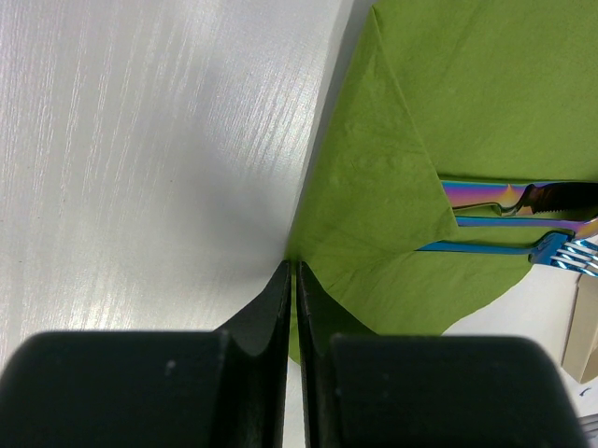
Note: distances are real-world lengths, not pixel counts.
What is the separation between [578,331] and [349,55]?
330 mm

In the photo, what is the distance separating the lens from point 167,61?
0.318 feet

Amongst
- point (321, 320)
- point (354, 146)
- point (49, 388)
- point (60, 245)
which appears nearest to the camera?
point (49, 388)

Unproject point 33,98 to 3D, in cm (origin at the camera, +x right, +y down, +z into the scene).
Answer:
(-6.6, -3.2, 9.0)

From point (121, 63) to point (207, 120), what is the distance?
0.086 ft

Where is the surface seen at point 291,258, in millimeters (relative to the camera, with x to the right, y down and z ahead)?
(-4, 13, 147)

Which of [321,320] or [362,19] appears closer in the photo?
[321,320]

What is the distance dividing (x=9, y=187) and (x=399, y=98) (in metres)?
0.121

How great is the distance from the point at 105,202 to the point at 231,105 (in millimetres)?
47

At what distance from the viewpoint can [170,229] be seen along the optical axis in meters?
0.122

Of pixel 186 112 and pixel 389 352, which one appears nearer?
pixel 389 352

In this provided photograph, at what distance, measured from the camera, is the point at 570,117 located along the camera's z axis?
165 millimetres

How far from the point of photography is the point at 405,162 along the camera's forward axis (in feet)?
0.467

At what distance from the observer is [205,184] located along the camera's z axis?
11.9cm

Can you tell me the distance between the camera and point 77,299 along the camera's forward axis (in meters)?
0.121

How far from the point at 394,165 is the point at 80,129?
0.105 meters

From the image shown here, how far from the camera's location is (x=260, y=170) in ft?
0.406

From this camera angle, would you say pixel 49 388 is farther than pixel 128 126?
No

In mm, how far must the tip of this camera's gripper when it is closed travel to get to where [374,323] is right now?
68

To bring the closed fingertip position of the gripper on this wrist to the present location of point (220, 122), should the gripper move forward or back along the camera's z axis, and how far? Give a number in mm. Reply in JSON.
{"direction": "back", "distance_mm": 39}

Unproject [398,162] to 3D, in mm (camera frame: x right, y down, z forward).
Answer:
(38, -24, 141)

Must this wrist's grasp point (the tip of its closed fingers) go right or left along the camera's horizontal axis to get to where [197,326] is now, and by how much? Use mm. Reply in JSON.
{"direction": "left", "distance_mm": 38}

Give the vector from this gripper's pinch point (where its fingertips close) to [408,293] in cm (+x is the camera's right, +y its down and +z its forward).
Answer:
(6.0, 1.7, 4.0)

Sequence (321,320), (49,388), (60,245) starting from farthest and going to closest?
1. (60,245)
2. (321,320)
3. (49,388)

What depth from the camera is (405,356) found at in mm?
33

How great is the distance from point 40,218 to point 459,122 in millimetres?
148

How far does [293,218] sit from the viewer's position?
0.457 ft
